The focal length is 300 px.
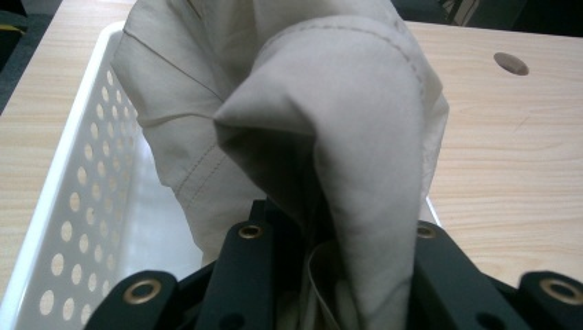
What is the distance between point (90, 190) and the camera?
147 mm

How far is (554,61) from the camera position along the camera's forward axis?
43.4 cm

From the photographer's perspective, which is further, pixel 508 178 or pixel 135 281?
pixel 508 178

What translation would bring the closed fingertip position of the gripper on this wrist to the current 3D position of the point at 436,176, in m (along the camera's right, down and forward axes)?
(0.118, 0.003, 0.149)

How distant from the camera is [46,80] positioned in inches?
9.64

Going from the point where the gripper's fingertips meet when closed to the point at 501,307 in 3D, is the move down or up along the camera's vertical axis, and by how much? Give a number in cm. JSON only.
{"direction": "down", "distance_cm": 1.7}

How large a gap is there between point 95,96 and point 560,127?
1.479 feet

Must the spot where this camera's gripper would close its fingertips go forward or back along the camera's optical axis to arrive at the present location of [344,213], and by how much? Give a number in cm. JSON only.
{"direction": "back", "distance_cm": 5.8}

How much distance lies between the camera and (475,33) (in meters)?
0.438

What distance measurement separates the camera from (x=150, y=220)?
0.637 feet

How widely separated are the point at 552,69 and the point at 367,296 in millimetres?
527

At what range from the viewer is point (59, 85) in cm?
24.4

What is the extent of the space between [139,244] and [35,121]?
0.132 m

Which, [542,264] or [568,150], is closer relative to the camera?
[542,264]

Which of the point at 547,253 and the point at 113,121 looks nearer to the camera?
the point at 113,121

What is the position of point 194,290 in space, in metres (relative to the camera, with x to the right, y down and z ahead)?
(-0.022, 0.029, 0.068)

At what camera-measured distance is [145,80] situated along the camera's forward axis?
10.4 centimetres

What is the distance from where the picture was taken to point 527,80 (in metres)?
0.387

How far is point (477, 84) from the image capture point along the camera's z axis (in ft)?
1.181

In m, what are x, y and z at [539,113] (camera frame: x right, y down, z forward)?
(0.293, -0.061, 0.349)

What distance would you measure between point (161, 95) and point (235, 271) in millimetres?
71

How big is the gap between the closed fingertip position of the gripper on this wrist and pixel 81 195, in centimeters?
11.1

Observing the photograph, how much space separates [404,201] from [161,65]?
9.1 centimetres

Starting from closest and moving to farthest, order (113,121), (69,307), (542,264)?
(69,307)
(113,121)
(542,264)

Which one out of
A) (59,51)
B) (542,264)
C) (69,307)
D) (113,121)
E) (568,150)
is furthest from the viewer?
(568,150)

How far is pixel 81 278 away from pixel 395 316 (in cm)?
13.9

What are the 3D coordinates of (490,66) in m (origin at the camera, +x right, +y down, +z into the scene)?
(0.262, -0.131, 0.391)
